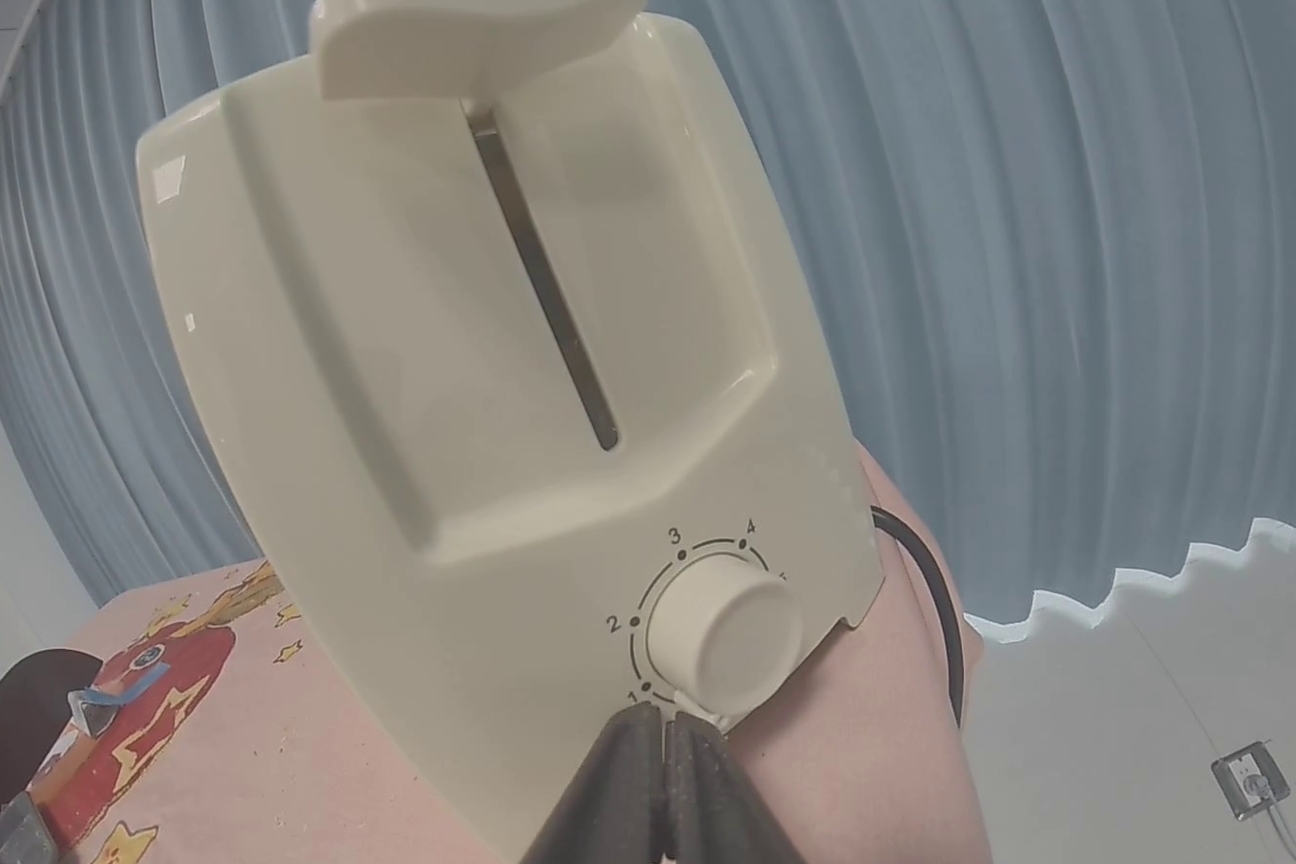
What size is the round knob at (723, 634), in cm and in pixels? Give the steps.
True size ≈ 2.6 cm
Endpoints: (682, 691), (769, 574)
Size in pixels = √((769 − 682)² + (691 − 574)²) = 146 px
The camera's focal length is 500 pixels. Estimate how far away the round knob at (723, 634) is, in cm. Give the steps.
Distance from the camera = focal length × true size / size in pixels = 500 × 2.6 / 146 = 8.9 cm
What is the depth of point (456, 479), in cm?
7.5
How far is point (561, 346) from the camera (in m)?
0.083
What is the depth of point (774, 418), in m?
0.102
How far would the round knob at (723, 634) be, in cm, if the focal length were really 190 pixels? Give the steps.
Distance from the camera = focal length × true size / size in pixels = 190 × 2.6 / 146 = 3.4 cm
